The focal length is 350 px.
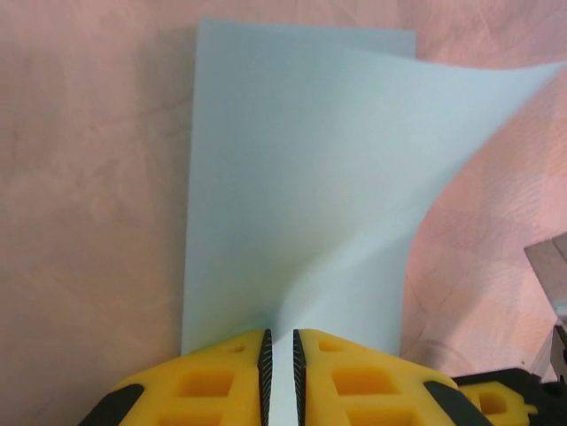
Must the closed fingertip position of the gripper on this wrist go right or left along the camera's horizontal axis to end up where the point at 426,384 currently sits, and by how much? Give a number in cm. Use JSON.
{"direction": "right", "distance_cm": 2.6}

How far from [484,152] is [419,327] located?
9.0 cm

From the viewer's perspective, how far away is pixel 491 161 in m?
0.178

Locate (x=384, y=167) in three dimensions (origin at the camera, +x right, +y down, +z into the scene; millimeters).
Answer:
(34, -15, 111)

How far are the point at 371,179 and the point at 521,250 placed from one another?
0.219m

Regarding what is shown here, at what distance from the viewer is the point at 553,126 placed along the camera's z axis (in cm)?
24.2

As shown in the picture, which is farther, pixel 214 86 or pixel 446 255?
pixel 446 255

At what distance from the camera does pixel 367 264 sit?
0.119 m

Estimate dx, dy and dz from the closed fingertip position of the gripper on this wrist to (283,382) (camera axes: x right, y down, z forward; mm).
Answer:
(1, 15, 9)

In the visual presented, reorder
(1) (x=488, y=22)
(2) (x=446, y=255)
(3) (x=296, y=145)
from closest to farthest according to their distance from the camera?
(3) (x=296, y=145)
(1) (x=488, y=22)
(2) (x=446, y=255)

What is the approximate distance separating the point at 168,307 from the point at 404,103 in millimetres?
92

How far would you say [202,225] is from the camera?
7.3 centimetres

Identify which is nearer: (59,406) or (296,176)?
(59,406)

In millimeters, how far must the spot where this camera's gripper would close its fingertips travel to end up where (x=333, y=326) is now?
27

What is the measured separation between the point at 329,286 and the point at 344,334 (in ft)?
0.077

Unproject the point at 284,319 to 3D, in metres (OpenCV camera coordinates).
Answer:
(0.002, 0.029, 0.097)

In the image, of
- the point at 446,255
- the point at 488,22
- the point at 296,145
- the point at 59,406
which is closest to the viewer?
the point at 59,406

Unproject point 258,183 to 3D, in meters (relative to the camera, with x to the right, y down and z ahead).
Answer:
(-0.005, -0.007, 0.079)

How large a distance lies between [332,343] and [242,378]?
0.079ft

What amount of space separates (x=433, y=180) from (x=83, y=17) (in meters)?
0.126

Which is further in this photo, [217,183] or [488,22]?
[488,22]

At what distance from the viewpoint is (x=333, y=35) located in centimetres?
8.6

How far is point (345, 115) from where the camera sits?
0.304ft

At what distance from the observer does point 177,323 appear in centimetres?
7.5

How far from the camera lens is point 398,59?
0.105 metres

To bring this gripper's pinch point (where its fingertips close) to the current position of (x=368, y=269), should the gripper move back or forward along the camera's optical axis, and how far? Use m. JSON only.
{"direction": "forward", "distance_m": 0.027}

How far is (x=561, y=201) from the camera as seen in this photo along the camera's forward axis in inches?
12.41
